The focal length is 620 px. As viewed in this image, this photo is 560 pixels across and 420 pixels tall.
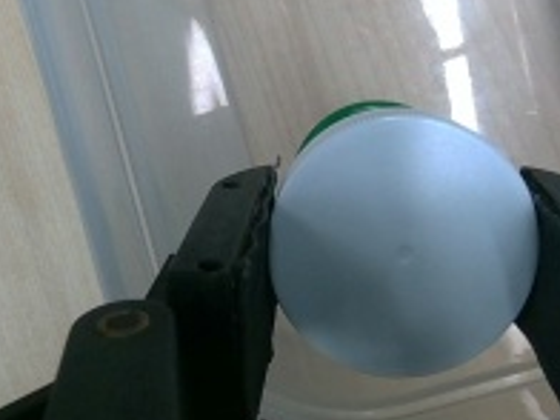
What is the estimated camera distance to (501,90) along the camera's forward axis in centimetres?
17.1

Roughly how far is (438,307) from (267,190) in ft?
0.103

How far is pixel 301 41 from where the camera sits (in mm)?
175

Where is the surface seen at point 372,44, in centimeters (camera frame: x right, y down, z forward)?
(2.7, -4.7, 17.3)

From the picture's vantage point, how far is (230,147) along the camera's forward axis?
183 millimetres

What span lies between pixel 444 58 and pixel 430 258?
4.08 inches

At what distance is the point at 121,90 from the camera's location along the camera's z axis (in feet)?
0.603

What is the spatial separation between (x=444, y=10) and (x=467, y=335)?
0.113 m

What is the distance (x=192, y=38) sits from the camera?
7.06 inches

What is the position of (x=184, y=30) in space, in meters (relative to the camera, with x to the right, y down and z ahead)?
(-0.027, -0.052, 0.179)

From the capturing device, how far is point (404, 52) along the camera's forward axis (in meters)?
0.173

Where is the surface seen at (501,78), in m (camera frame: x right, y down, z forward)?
(0.063, -0.038, 0.171)

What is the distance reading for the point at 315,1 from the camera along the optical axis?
17.3 centimetres

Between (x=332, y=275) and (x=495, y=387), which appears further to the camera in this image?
(x=495, y=387)

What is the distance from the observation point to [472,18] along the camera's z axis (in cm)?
16.9

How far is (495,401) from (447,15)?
116 millimetres

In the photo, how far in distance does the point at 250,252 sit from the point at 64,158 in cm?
12.6

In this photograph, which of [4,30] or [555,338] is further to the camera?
[4,30]

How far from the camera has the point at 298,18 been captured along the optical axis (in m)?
0.174

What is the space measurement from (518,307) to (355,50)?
107mm
